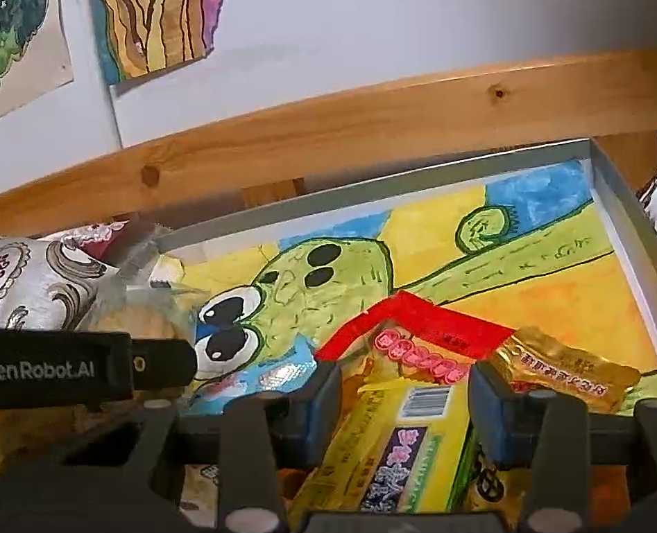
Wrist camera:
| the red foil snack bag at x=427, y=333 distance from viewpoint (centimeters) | 24.2 |
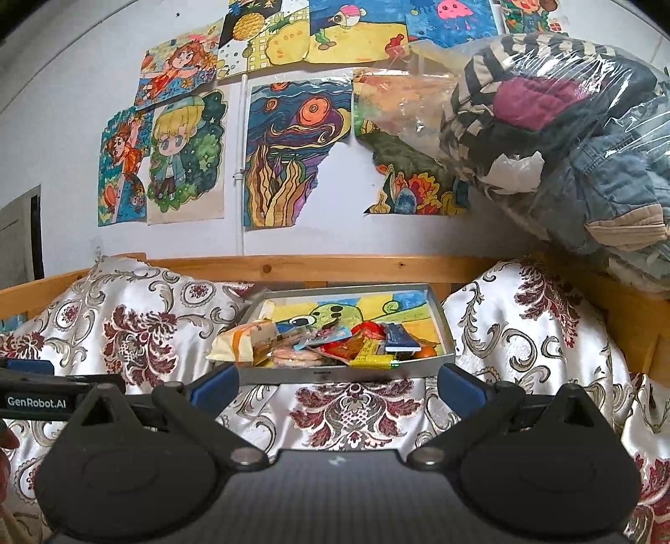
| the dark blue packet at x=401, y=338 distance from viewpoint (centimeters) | 41.2 |
